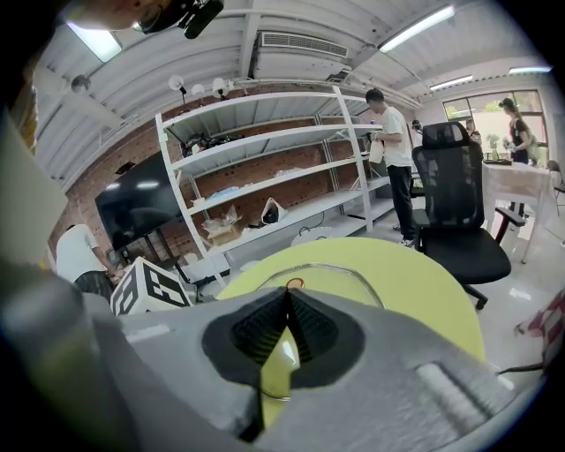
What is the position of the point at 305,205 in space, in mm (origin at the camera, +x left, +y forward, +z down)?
(-264, 1760, -223)

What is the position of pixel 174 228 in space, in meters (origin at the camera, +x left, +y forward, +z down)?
(1.521, 1.528, 0.087)

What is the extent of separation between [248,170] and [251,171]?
0.038m

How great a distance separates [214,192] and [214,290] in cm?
132.0

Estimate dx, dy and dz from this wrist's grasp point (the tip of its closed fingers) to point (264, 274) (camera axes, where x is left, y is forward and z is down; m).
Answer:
(0.059, 0.301, 0.117)

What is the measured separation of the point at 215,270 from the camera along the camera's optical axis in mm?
1177

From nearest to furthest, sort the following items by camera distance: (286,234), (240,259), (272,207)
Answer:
(272,207)
(240,259)
(286,234)

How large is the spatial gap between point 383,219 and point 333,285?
221.8 centimetres

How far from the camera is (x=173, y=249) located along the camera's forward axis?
1555mm

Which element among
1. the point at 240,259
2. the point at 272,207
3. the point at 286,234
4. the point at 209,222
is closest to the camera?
the point at 209,222

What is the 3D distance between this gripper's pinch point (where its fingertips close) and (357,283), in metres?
0.240

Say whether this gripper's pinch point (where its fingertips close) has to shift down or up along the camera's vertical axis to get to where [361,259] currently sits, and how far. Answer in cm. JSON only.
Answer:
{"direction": "down", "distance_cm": 4.9}

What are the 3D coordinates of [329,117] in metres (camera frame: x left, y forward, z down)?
(-0.767, 1.902, -1.795)

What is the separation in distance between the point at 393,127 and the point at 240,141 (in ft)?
4.681

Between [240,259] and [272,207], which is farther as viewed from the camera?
[240,259]

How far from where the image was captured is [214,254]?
1152mm

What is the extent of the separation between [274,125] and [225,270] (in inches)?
87.47

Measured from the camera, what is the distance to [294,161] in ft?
6.228

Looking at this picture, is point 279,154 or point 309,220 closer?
point 279,154

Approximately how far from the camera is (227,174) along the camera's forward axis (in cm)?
164.1

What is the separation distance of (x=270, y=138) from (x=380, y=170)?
2248 millimetres

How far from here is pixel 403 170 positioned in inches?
40.19

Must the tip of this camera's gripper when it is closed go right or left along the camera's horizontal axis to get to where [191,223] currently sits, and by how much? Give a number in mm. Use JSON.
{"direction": "left", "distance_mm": 827}

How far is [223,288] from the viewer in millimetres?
1226

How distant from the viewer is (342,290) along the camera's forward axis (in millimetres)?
260

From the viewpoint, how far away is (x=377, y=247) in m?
0.344

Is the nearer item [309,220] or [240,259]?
[240,259]
